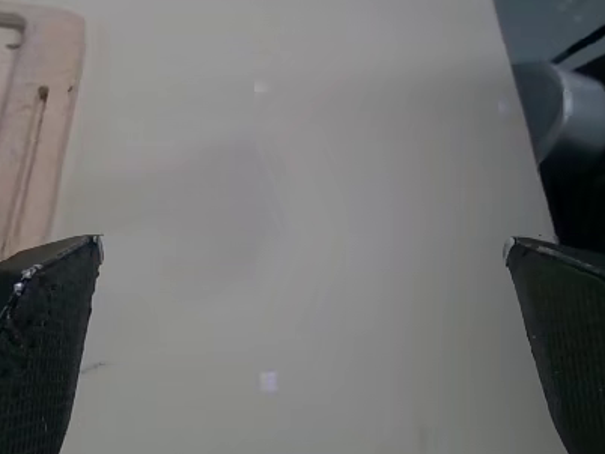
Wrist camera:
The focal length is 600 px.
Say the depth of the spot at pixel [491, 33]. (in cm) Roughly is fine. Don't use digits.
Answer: twenty-two centimetres
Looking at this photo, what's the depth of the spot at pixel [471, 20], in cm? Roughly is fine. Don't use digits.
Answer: twenty-three centimetres
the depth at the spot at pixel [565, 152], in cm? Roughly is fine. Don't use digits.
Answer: thirty-six centimetres
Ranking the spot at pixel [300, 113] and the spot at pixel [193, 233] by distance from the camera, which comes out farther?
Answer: the spot at pixel [300, 113]
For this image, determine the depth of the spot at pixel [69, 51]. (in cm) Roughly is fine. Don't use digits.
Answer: seventeen centimetres
